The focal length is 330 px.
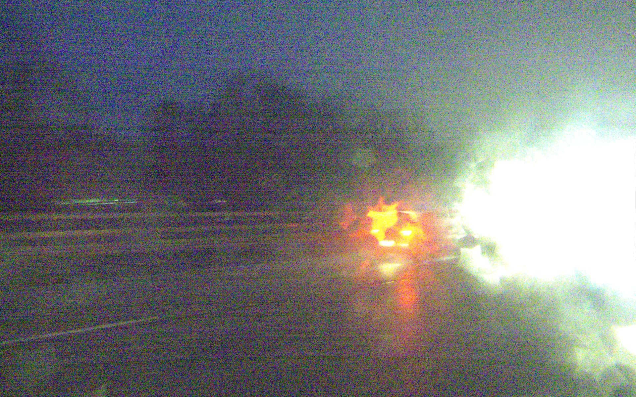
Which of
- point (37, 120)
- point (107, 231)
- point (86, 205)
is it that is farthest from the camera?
point (37, 120)

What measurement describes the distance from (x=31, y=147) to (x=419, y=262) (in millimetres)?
33784

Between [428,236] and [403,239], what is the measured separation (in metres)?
0.98

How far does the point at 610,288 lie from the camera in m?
5.65

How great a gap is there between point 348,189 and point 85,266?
37.6m

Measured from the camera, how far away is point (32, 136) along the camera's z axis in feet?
97.4

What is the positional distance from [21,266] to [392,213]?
930 cm

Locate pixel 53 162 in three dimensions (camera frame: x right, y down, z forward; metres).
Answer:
(-24.34, -3.37, 29.71)

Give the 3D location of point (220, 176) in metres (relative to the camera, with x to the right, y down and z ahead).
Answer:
(-13.71, -3.18, 44.66)

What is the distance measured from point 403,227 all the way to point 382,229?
2.50 ft

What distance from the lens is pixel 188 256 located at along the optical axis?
390 inches

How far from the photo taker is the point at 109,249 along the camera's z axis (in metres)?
8.45

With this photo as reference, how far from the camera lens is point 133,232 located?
8.92 metres

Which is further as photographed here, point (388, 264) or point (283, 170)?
point (283, 170)

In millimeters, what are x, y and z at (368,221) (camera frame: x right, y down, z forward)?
(1237, 495, 8345)

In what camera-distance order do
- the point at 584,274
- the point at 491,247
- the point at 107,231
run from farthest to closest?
the point at 491,247, the point at 107,231, the point at 584,274

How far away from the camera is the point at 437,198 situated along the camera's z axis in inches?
2039

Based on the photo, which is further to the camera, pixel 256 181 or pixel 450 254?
pixel 256 181

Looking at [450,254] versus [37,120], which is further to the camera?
[37,120]

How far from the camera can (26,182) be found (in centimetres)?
2653

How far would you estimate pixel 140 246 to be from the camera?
8826 millimetres

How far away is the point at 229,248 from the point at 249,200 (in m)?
33.2

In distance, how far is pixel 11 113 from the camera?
2739cm
